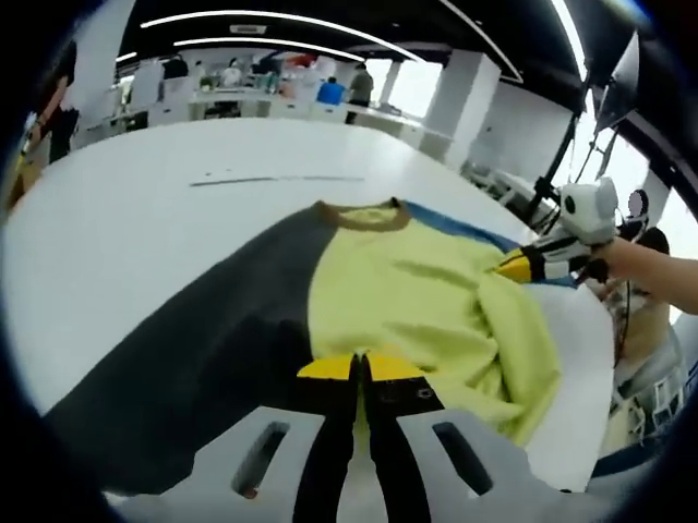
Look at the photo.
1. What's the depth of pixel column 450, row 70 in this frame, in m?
I'd say 2.907 metres.
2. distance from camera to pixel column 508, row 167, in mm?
Maybe 3357 millimetres.
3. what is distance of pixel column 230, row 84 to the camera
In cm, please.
Pixel column 230, row 84 sits about 338.3 centimetres away.
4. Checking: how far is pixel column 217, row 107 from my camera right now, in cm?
Maybe 308.3 centimetres.
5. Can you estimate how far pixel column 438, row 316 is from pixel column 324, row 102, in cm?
About 252.2 centimetres, straight-line.
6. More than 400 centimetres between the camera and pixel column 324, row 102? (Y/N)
N
